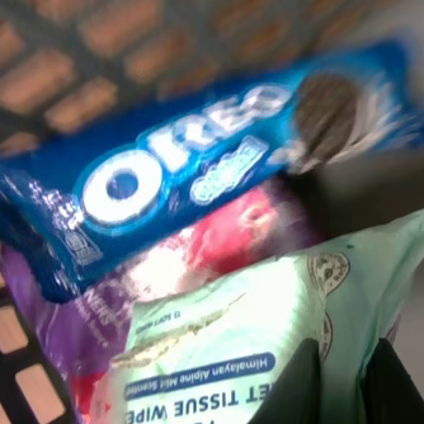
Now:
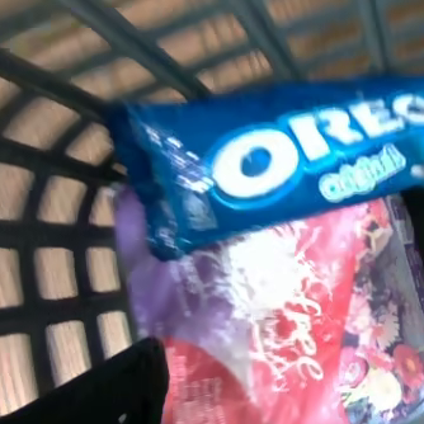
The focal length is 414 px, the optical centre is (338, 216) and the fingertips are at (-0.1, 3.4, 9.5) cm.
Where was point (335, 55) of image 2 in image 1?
[179, 66]
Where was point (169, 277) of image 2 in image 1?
[77, 316]
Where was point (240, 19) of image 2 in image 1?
[66, 52]
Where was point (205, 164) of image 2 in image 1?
[73, 200]
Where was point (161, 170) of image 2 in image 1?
[33, 217]
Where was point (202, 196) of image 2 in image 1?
[77, 230]
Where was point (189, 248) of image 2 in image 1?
[84, 283]
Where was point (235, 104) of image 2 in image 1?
[89, 135]
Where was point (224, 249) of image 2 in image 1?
[124, 275]
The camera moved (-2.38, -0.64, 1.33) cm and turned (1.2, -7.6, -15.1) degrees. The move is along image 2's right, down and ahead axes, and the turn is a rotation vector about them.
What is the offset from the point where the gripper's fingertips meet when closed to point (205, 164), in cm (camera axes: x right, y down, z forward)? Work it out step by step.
In image 1: (73, 200)
Lens distortion: small
With the camera's turn undone = (73, 200) rotated by (-1.2, 7.6, 15.1) degrees = (156, 153)
Parallax in x = 156 − 205 = -49 px
Pixels from centre = 156 − 338 = -182 px
Depth = (focal length × move right − pixels from centre × move ahead) / parallax = (414 × (-2.38) − (-182) × 1.33) / (-49) = (-985.32 − (-242.06)) / (-49) = -743.26 / (-49) = 15.2 cm
Right of the camera = (x − centre x) × depth / focal length = (205 − 338) × 15.2 / 414 = -4.9 cm
Down from the camera = (y − centre y) × depth / focal length = (164 − 216) × 15.2 / 414 = -1.9 cm
Offset = (right, down, depth) − fingertips = (-4.9, -1.9, 15.2) − (-0.1, 3.4, 9.5) = (-4.8, -5.3, 5.7) cm
Would closing now pinch that exact spot? no
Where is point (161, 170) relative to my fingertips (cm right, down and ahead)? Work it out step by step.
In image 1: (33, 217)
Lens distortion: too large to triangulate
Estimated depth ≈ 14.8 cm
Right of the camera = (x − centre x) × depth / focal length = (161 − 338) × 14.8 / 414 = -6.3 cm
Down from the camera = (y − centre y) × depth / focal length = (170 − 216) × 14.8 / 414 = -1.6 cm
Offset = (right, down, depth) − fingertips = (-6.3, -1.6, 14.8) − (-0.1, 3.4, 9.5) = (-6.2, -5.0, 5.3) cm
Would closing now pinch that exact spot? no
